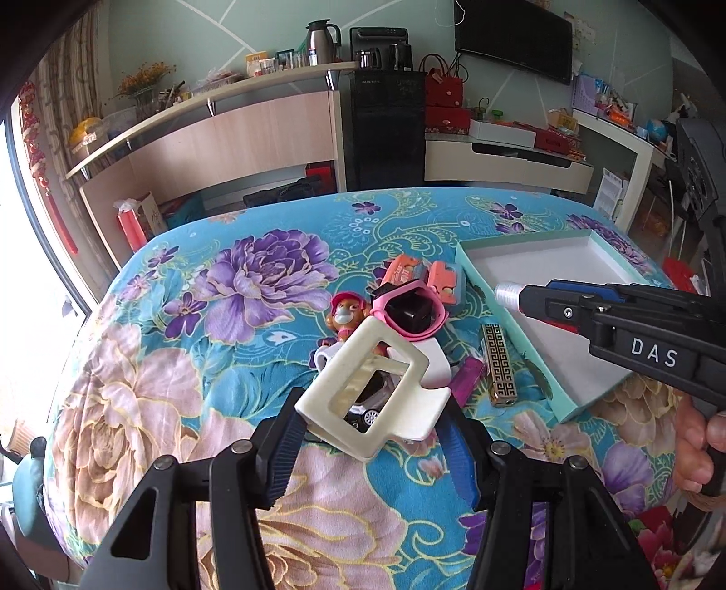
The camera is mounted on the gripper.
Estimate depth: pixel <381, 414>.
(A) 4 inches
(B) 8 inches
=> A
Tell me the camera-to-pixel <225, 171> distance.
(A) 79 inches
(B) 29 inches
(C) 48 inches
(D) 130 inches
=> C
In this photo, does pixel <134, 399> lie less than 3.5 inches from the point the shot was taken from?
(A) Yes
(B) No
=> B
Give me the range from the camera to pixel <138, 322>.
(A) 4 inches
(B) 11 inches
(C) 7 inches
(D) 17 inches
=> B
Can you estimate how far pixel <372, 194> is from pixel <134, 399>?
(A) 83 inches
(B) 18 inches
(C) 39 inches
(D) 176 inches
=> B
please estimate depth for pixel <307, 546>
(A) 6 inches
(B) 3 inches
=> A
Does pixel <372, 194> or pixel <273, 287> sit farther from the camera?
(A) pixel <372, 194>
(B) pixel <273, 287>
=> A
